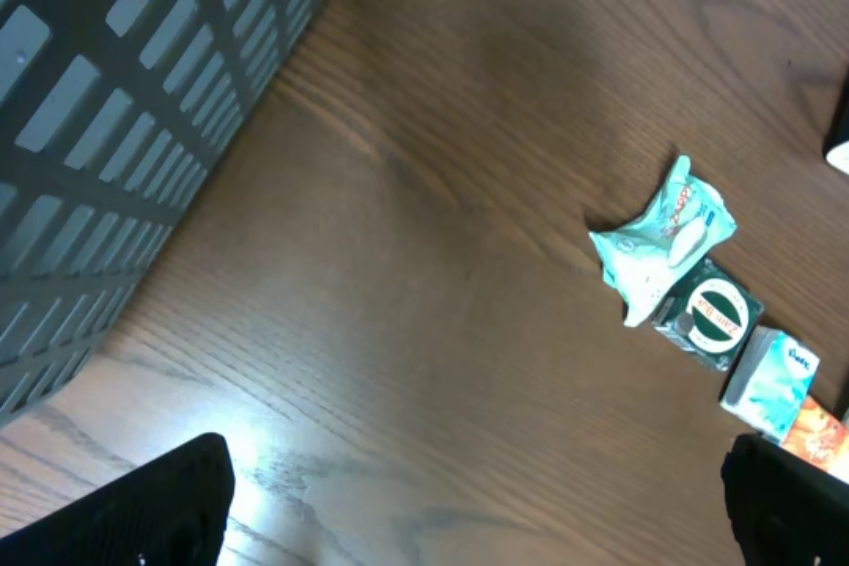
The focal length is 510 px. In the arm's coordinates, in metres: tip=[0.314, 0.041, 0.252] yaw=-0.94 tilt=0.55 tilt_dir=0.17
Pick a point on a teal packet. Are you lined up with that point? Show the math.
Teal packet: pixel (656, 246)
Where the gripper would land: (370, 345)
Error right in the picture ≈ 0.197 m
Error up in the picture ≈ 0.072 m
Picture right, in the arm's axes = (cos(yaw), sin(yaw)) = (cos(-0.94), sin(-0.94)) = (0.590, -0.808)
Picture up, in the arm's axes = (-sin(yaw), cos(yaw)) = (0.808, 0.590)
Move = error right × picture right + error up × picture up = 0.197 × (0.590, -0.808) + 0.072 × (0.808, 0.590) = (0.174, -0.117) m
Goal = tip + move = (0.314, 0.041) + (0.174, -0.117) = (0.488, -0.076) m
Distance to move = √(0.174² + (-0.117)²) = 0.210 m
Lined up (within 0.02 m)? 0.210 ≥ 0.02, so no
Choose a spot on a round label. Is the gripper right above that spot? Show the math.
Round label: pixel (716, 305)
Where the gripper would land: (370, 345)
Error right in the picture ≈ 0.252 m
Error up in the picture ≈ 0.030 m
Picture right, in the arm's axes = (cos(yaw), sin(yaw)) = (cos(-0.94), sin(-0.94)) = (0.590, -0.808)
Picture up, in the arm's axes = (-sin(yaw), cos(yaw)) = (0.808, 0.590)
Move = error right × picture right + error up × picture up = 0.252 × (0.590, -0.808) + 0.030 × (0.808, 0.590) = (0.173, -0.186) m
Goal = tip + move = (0.314, 0.041) + (0.173, -0.186) = (0.487, -0.145) m
Distance to move = √(0.173² + (-0.186)²) = 0.254 m
Lined up (within 0.02 m)? 0.254 ≥ 0.02, so no
